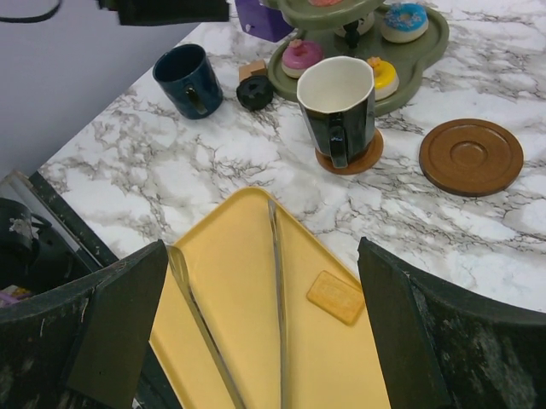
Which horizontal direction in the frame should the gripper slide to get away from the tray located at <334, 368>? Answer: left
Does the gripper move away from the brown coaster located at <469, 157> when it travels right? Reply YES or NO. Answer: NO
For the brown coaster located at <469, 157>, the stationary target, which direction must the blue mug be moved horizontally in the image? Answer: right
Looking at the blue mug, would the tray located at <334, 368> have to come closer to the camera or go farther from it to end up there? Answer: farther
